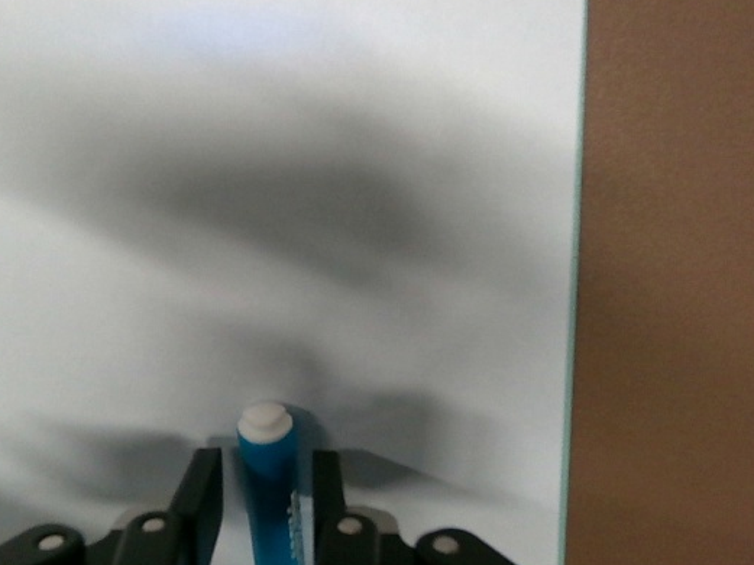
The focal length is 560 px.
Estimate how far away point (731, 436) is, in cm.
16.1
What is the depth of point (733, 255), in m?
0.15
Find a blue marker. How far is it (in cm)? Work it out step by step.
Position in the image: (267, 430)
Endpoints: (249, 517), (298, 512)
Span in pixels = √((298 - 249)² + (517 - 512)²) = 49 px
Actual span ≈ 1.4 cm
Distance = focal length × actual span / span in pixels = 560 × 1.4 / 49 = 16.0 cm
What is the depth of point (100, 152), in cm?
14.2
